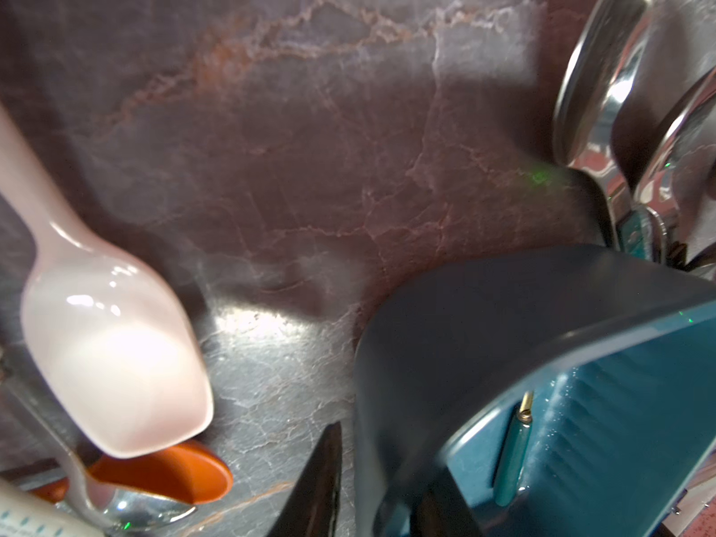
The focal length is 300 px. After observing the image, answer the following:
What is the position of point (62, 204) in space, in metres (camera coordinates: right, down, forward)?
(-0.070, -0.014, 0.076)

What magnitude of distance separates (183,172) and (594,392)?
0.229 meters

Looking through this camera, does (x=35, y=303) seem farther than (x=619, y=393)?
No

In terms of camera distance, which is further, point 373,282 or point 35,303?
point 373,282

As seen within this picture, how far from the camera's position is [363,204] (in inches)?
4.11

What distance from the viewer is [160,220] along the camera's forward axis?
0.293ft

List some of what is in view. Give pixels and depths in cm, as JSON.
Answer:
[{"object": "orange spoon", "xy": [171, 468], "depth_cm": 11.3}, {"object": "pink spoon", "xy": [111, 354], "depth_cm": 8.8}]

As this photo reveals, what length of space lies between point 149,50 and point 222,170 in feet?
0.094

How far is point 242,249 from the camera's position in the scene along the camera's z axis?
0.099 m

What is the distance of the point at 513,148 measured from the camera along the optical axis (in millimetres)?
112

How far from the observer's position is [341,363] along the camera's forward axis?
13.1cm

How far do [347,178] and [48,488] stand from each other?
13.8cm

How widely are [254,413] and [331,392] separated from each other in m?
0.032

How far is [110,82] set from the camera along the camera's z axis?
7.4cm

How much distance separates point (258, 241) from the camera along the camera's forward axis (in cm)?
10.0

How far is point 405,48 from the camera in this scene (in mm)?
88

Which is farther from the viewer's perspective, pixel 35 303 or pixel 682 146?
pixel 682 146

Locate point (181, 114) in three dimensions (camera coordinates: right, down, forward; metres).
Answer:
(-0.045, -0.037, 0.081)
